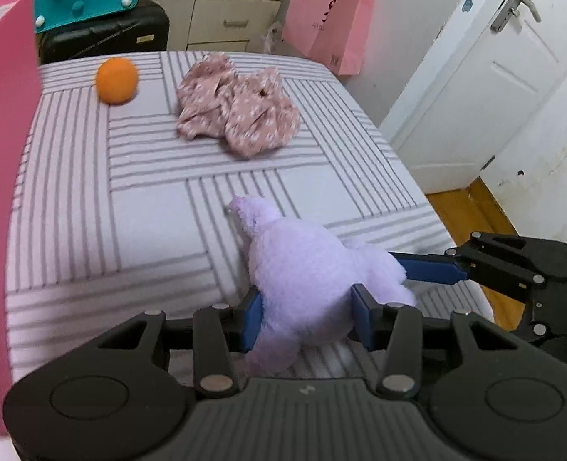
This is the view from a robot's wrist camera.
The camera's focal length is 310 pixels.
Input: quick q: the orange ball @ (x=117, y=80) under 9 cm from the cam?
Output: nope
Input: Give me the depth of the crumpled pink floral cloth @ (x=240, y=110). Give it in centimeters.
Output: The camera is 21.8 cm from the crumpled pink floral cloth @ (x=240, y=110).
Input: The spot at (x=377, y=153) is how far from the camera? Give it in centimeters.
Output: 30.3 cm, roughly.
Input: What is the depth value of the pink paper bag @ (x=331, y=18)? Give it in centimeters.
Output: It's roughly 70.7 cm from the lens.
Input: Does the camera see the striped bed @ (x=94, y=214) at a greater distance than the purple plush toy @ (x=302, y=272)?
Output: yep
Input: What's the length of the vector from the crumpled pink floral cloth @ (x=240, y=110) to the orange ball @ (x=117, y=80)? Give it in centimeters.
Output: Estimated: 11.3 cm.
